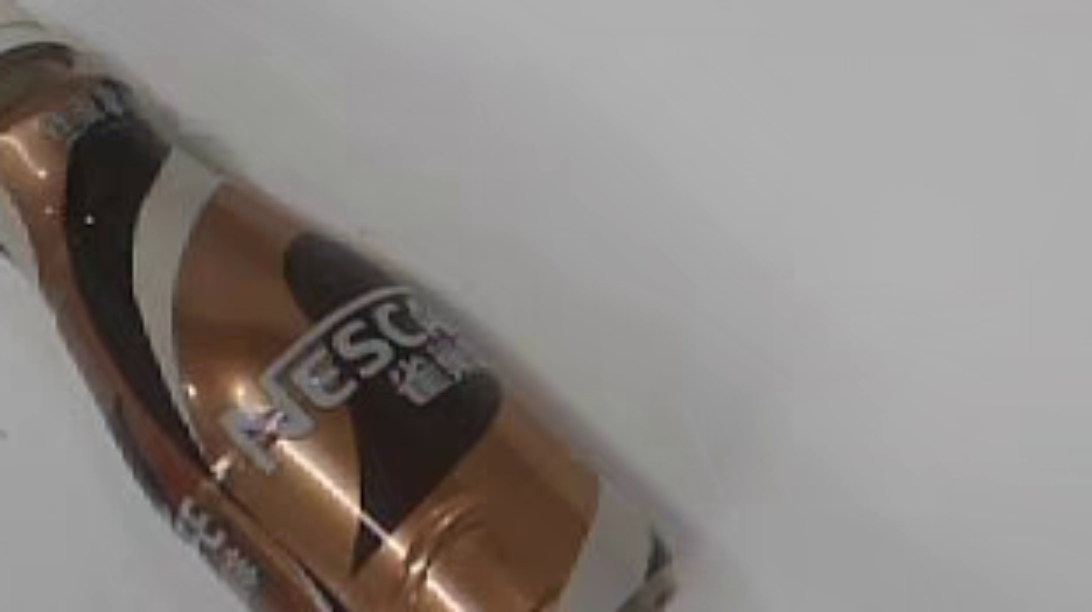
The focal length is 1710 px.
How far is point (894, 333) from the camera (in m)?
0.317
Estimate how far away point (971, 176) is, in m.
0.318
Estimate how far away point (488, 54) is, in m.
0.328
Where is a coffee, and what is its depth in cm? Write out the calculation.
Location: (309, 431)
Edge pixels: (133, 469), (353, 249)
Size in the image = √((353 − 133)² + (469 − 249)²) = 311 px
Real size ≈ 5.1 cm
Distance from the camera = focal length × real size / size in the image = 1710 × 5.1 / 311 = 28.0 cm
